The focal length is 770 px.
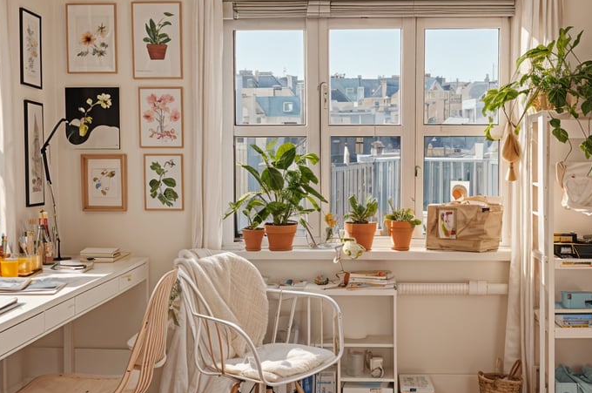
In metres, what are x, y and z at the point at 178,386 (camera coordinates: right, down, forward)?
(-0.55, 0.88, 3.56)

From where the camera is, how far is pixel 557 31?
3.88 metres

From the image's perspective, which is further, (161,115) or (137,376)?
(161,115)

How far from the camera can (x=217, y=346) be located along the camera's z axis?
3.46 m

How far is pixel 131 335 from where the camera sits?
162 inches

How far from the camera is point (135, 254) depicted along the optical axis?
414cm

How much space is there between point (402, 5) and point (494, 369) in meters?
1.99

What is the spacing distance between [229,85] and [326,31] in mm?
599

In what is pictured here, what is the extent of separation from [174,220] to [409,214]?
1.25 meters

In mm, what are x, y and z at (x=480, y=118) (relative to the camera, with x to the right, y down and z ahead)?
(997, -419, 4161)

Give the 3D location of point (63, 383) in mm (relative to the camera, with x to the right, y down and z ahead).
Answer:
(-889, 715, 2929)

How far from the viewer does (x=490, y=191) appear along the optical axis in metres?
4.18

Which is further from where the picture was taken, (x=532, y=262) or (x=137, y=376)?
(x=532, y=262)

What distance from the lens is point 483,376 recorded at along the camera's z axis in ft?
12.8

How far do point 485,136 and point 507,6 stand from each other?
69 cm

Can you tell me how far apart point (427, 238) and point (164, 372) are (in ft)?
4.96

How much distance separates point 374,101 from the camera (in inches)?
165

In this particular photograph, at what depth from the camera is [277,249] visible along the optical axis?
402 cm

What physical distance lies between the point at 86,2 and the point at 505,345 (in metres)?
2.84

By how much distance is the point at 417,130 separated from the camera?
13.7 ft
